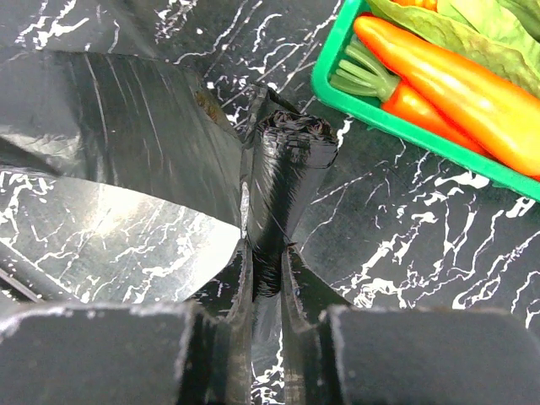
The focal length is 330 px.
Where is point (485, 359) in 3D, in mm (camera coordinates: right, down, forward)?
(20, 14, 31)

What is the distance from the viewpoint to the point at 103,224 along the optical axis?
0.33 meters

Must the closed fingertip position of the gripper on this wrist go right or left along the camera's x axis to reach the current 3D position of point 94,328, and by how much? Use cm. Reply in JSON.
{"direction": "left", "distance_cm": 1.6}

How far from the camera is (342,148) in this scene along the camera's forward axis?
30.8 centimetres

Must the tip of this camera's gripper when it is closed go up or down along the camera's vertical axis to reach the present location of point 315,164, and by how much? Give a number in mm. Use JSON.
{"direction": "up", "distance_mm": 33}

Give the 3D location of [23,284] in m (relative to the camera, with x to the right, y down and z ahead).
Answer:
(-0.268, 0.084, 0.350)

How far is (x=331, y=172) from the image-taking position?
311 millimetres

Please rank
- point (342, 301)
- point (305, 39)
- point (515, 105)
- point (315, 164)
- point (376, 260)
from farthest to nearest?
point (376, 260) > point (305, 39) > point (515, 105) > point (315, 164) > point (342, 301)

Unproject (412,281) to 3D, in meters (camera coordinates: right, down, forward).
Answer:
(0.135, 0.073, 0.321)

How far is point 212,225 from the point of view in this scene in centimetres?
32.4

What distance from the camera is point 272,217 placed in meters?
0.12

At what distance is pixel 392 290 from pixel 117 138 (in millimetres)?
307

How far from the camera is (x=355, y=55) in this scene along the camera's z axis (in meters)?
0.26

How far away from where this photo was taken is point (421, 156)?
0.999 feet

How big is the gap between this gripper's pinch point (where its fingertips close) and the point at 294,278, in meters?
0.05

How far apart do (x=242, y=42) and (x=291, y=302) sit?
0.28 metres

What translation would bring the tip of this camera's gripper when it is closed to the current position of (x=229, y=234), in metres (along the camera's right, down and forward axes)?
(-0.041, 0.009, 0.175)

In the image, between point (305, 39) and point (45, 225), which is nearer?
point (305, 39)

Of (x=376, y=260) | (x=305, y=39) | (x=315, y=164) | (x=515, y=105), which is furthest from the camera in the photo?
(x=376, y=260)

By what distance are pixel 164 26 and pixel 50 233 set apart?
0.769ft

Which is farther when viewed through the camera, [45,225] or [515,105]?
[45,225]

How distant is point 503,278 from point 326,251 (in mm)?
172

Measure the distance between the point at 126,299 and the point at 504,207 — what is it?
382mm

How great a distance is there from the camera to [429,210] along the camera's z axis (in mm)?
311

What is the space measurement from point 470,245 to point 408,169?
96mm

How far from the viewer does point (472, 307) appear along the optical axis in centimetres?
32.1

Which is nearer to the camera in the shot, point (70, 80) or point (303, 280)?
point (303, 280)
